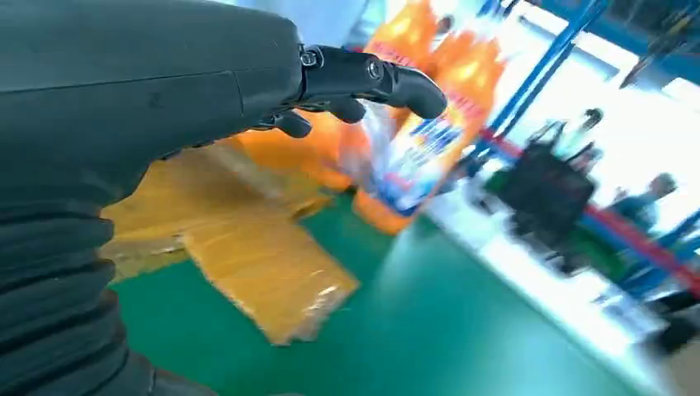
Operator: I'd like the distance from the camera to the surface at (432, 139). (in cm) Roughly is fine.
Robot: 44
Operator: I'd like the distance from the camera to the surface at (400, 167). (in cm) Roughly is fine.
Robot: 45
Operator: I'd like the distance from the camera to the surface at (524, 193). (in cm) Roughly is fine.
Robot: 178
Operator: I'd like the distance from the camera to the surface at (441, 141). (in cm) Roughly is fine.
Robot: 44
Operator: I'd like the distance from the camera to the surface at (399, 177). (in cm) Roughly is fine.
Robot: 46
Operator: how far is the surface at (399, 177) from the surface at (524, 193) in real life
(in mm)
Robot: 1545
